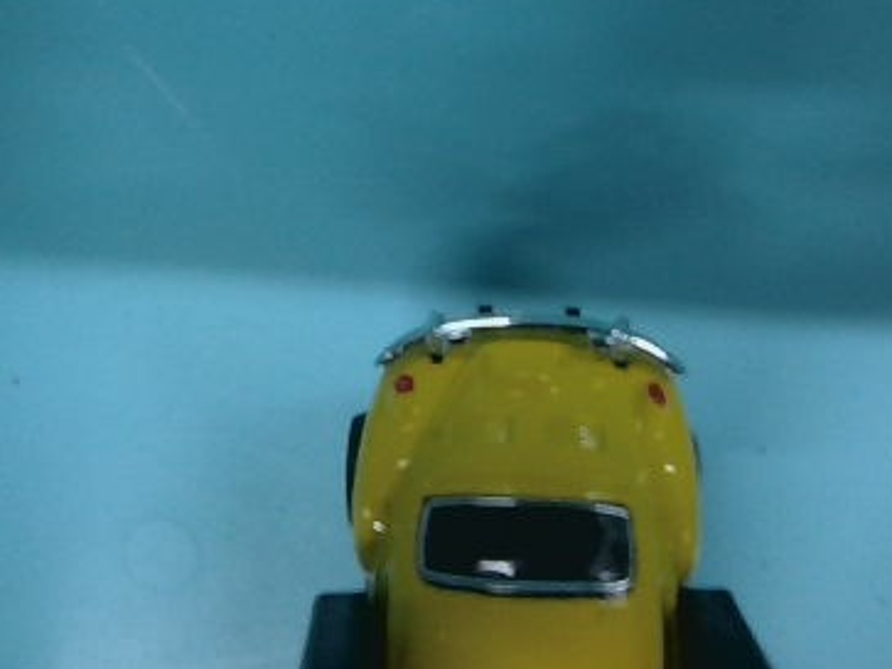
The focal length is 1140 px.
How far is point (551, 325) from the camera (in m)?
0.156
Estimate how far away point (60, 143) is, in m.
0.192
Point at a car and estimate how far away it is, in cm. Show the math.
Location: (527, 566)
Endpoints: (364, 571), (691, 571)
Size in the image = 691 − 364 = 327 px
Actual size ≈ 4.2 cm
Depth = focal length × actual size / size in the image = 1140 × 4.2 / 327 = 14.6 cm
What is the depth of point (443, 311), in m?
0.188
